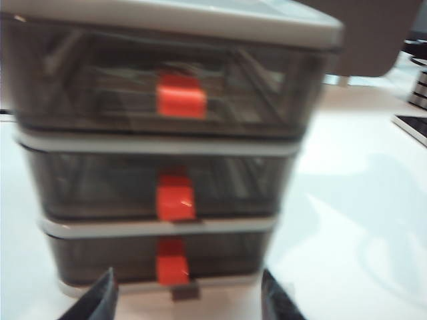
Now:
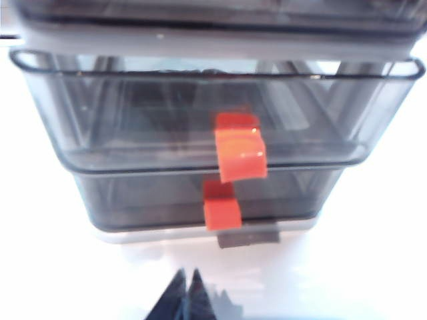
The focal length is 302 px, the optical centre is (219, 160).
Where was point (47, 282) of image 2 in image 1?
out of view
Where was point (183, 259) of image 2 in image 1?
[137, 312]
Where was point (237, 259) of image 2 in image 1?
[187, 312]
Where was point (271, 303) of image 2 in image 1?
out of view
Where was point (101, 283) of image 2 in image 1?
out of view
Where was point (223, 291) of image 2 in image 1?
out of view
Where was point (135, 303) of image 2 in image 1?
out of view
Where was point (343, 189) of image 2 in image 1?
[285, 246]
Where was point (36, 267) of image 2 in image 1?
out of view
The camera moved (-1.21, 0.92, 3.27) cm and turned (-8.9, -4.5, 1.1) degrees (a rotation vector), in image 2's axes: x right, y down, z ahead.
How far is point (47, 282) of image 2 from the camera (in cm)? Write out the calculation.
Same point in image 1: out of view, so can't triangulate
Depth by eye ≈ 14.0 cm
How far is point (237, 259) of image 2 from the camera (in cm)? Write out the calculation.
Same point in image 1: (187, 312)
Lens distortion: small
Corrected for the turn = (187, 312) rotated by (8.9, 4.5, -1.1) degrees = (214, 257)
Parallax in x = 214 - 237 = -23 px
Pixels from centre = 214 - 219 = -5 px
Depth = (focal length * move right - pixels from centre * move ahead) / parallax = (302 * (-1.21) - (-5) * 3.27) / (-23) = (-365.42 - (-16.35)) / (-23) = -349.07 / (-23) = 15.2 cm
